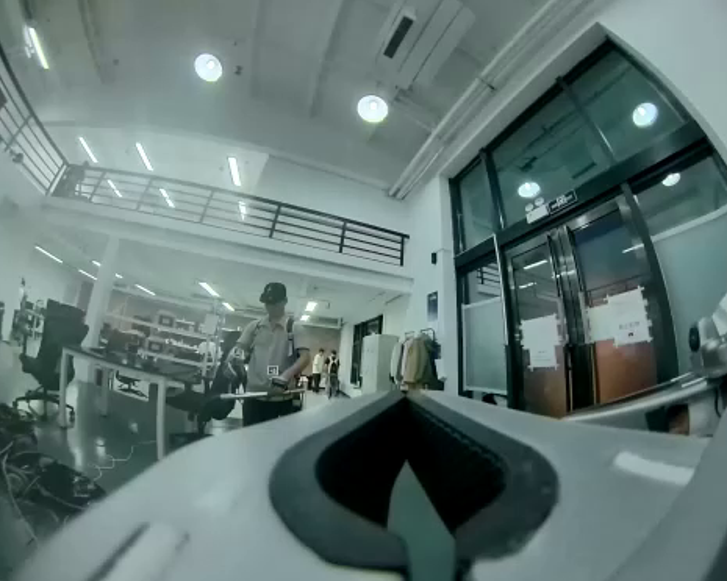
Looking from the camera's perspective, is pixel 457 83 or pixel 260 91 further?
pixel 260 91

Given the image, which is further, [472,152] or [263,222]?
[263,222]

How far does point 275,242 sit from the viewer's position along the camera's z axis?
3.603m

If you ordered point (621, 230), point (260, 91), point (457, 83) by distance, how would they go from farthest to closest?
point (260, 91) > point (457, 83) > point (621, 230)

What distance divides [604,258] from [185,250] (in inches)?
204.20

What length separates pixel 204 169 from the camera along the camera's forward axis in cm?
539.1

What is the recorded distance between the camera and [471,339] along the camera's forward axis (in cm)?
303.9

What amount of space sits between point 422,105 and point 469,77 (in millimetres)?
986

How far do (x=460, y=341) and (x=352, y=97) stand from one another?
187.94 inches

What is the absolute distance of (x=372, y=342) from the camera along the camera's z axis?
470.2cm

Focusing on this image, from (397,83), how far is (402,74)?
0.583 ft

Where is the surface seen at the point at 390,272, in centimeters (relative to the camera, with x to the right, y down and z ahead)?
(46.5, -31.7, 412.5)

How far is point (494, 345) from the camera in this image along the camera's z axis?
262.2 centimetres

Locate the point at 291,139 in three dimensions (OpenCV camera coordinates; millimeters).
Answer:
(-1544, -2995, 4211)

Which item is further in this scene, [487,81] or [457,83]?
[457,83]

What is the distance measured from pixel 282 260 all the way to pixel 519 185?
143.94 inches

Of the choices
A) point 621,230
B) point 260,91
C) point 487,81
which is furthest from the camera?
point 260,91

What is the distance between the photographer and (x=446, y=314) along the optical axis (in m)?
3.232

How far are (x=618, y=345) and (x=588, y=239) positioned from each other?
1.013 m

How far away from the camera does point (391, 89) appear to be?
125.92 inches

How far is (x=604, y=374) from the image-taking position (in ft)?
4.318

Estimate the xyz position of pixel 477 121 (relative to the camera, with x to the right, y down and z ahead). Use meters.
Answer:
(1.686, -2.635, 2.818)

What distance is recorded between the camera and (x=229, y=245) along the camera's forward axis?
3455 mm
